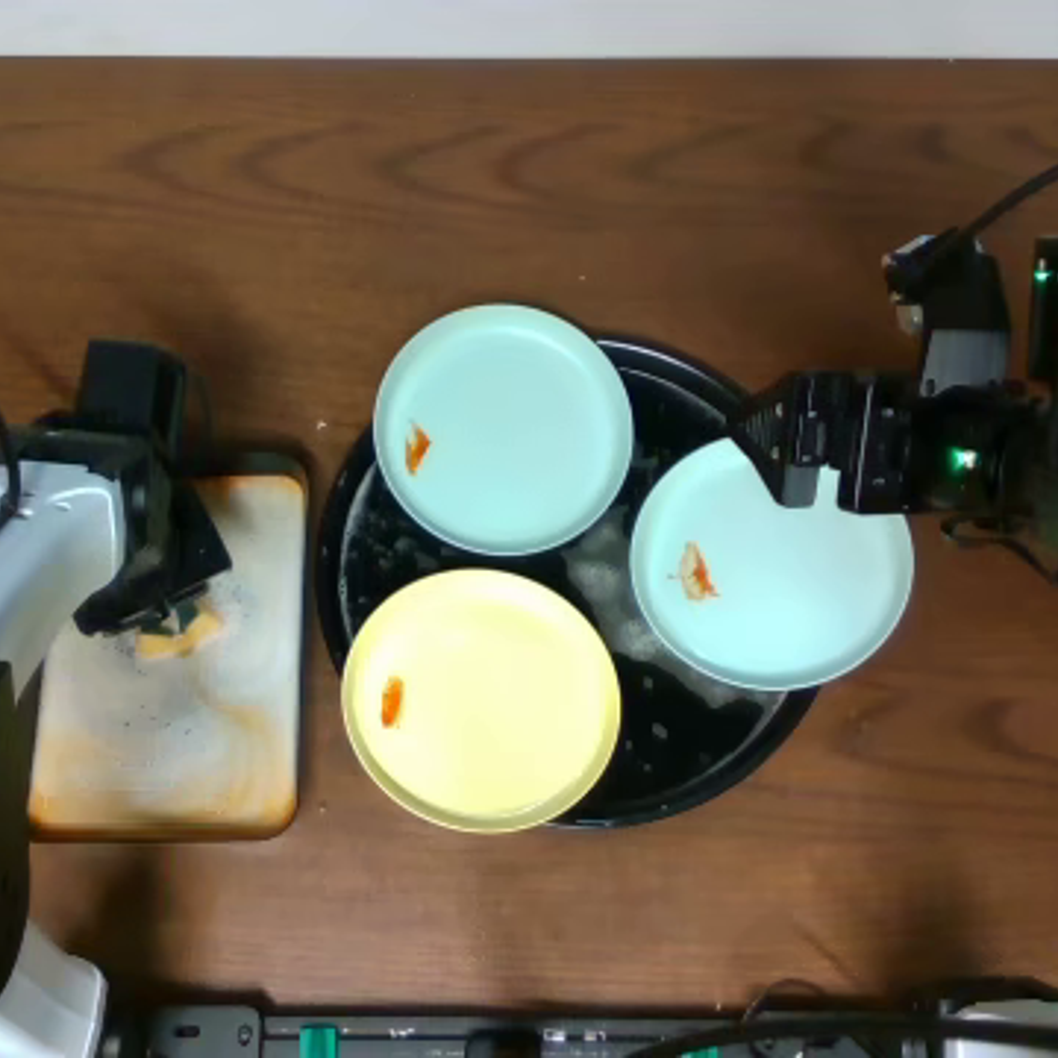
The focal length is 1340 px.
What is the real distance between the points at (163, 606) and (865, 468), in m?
0.432
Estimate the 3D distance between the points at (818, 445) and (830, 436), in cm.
0.8
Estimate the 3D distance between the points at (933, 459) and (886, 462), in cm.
2.2
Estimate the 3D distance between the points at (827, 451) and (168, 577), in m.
0.392
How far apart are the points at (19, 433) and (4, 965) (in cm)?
27.9
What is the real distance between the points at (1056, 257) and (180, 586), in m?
0.516
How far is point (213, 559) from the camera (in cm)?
83.2
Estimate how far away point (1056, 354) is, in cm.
54.6
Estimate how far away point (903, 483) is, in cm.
63.6
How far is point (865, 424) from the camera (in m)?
0.620
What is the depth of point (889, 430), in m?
0.625
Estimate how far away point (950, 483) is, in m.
0.607
